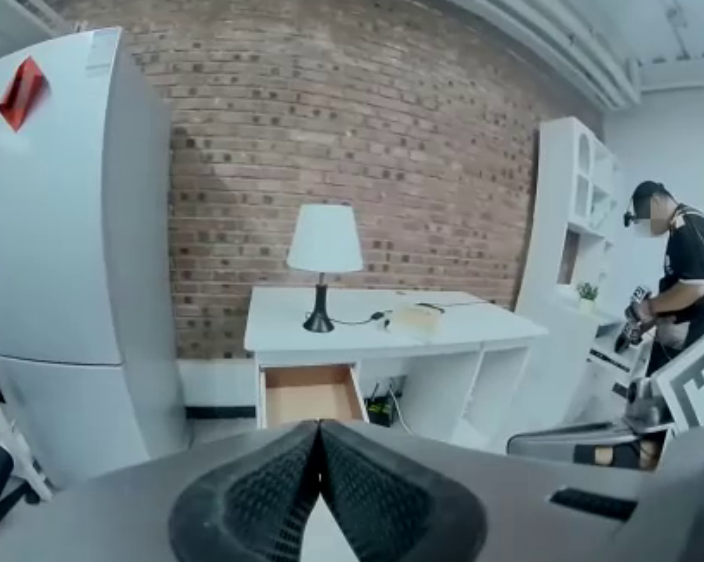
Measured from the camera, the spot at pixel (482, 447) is 114.2 centimetres away.
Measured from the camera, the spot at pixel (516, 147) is 154.0 centimetres away.
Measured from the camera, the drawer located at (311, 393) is 80.4 centimetres away.
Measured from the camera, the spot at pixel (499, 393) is 117.0 centimetres away.
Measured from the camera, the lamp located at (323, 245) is 65.6 centimetres away.
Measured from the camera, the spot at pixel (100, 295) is 44.4 centimetres away.
